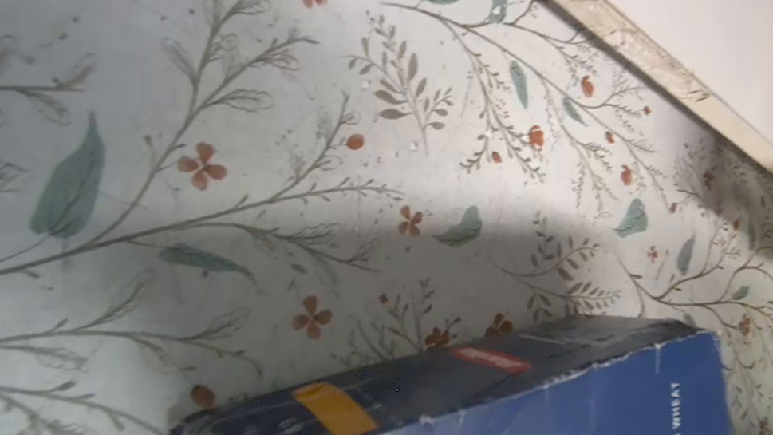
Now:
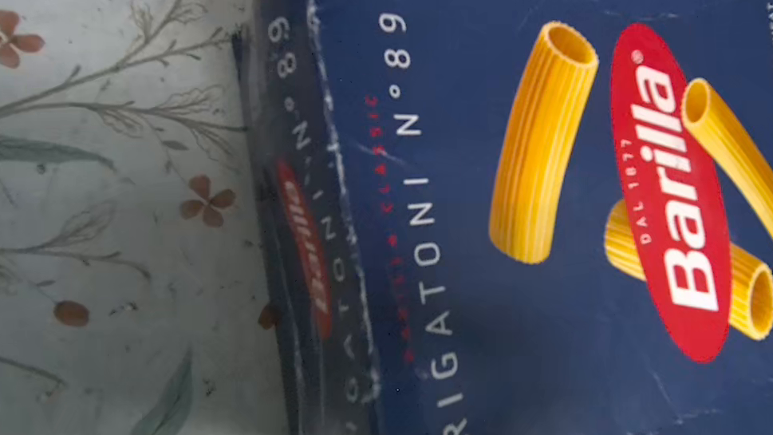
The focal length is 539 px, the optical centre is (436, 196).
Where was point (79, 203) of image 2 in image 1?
[224, 307]
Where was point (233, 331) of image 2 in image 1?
hidden
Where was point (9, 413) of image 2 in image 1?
out of view
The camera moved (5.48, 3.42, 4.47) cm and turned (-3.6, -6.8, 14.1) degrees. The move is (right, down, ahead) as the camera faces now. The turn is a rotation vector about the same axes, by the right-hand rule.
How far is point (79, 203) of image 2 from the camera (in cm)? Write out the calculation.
Same point in image 1: (224, 307)
Lens distortion: small, but non-square pixels can throw off triangulation
Depth by eye ~ 14.2 cm
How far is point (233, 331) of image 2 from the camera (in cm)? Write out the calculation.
Same point in image 1: hidden, so can't triangulate
Depth by eye ~ 15.5 cm
